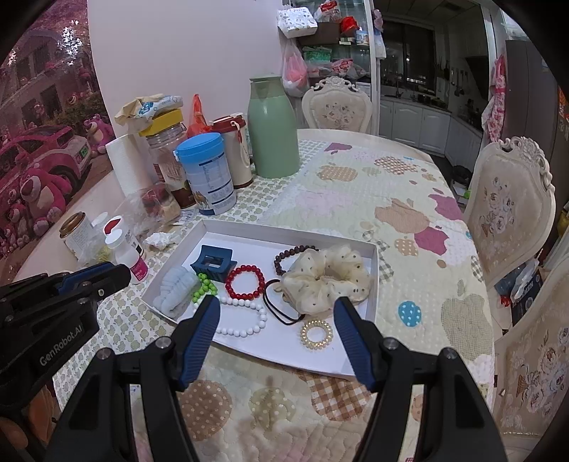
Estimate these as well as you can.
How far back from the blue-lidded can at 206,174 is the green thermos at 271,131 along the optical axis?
The green thermos at 271,131 sits 0.072 m further back.
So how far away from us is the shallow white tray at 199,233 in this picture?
The depth is 0.426 m.
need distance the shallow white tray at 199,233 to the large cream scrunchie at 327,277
Around 0.271 m.
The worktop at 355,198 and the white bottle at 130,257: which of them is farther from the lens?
The more distant is the worktop.
